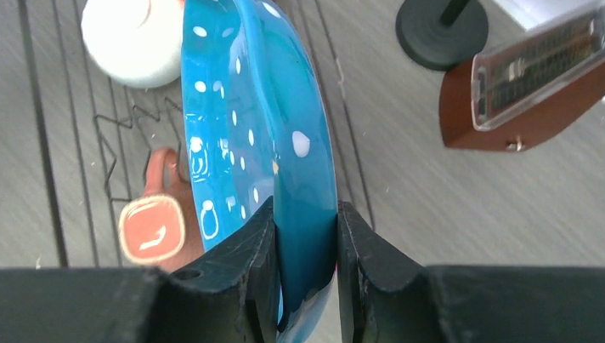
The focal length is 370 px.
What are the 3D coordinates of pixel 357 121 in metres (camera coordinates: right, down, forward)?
(0.064, -0.058, 0.423)

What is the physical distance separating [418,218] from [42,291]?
40.5cm

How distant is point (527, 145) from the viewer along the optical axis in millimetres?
389

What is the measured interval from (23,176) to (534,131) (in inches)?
21.56

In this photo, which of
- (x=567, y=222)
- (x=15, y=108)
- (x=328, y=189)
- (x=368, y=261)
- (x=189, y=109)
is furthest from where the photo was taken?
(x=15, y=108)

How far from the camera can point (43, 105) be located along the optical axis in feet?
1.41

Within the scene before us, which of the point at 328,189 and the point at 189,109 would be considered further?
the point at 189,109

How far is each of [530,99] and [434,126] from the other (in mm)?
132

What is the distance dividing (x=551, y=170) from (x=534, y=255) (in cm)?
10.0

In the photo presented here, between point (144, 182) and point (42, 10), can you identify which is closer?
point (144, 182)

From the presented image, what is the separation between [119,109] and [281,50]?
37.2 cm

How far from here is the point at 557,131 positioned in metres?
0.35

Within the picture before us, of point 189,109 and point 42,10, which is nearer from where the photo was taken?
point 189,109

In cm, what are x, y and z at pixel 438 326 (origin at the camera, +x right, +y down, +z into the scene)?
(1.3, 1.5, 3.5)

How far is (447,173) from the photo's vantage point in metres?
0.41

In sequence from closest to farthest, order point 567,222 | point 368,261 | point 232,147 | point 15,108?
point 368,261
point 232,147
point 567,222
point 15,108

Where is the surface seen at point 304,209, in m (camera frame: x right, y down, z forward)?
(0.001, 0.012, 0.114)

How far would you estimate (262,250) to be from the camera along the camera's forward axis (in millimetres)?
93

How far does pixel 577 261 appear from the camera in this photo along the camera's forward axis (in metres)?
0.40

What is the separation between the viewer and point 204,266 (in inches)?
3.15

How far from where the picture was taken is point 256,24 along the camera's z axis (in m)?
0.12

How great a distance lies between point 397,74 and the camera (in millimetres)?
430

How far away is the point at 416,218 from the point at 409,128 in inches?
4.08
